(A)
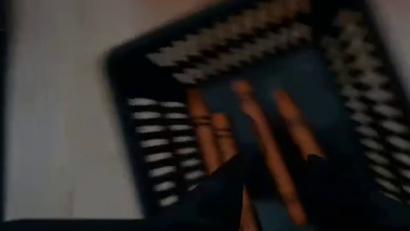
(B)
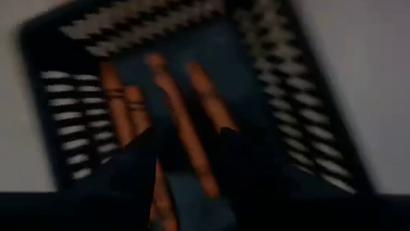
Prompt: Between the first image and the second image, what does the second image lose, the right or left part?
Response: left

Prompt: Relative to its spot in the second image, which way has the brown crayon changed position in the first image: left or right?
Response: right

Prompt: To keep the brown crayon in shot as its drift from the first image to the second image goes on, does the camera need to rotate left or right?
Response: left

